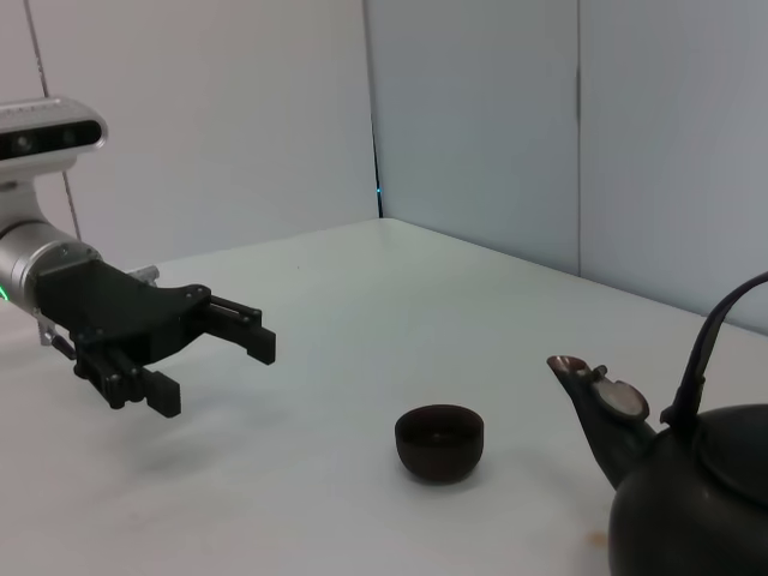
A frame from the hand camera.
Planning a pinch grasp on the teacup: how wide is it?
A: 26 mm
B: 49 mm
B
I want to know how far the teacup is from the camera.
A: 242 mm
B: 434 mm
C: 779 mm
B
